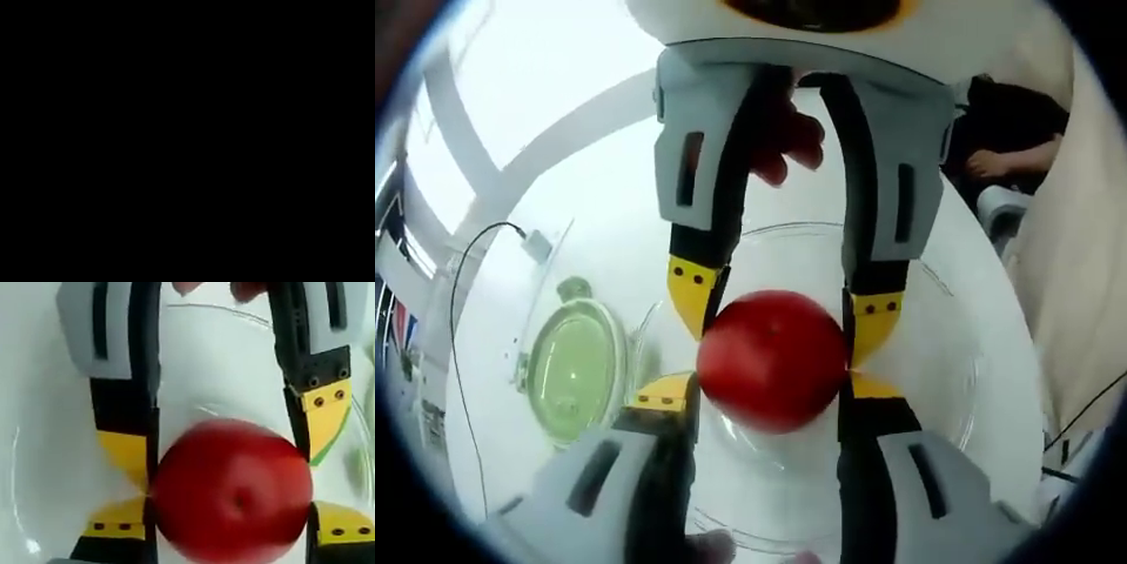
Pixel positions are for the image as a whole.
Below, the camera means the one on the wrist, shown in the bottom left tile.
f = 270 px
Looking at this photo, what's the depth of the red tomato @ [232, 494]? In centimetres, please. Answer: 9.6 centimetres
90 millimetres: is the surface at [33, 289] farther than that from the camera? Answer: Yep
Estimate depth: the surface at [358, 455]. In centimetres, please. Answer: 17.8 centimetres
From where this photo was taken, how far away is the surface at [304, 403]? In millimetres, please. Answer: 101 millimetres
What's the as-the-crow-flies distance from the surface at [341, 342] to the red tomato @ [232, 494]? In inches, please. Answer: 2.7 inches
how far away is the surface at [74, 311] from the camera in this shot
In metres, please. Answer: 0.080 metres
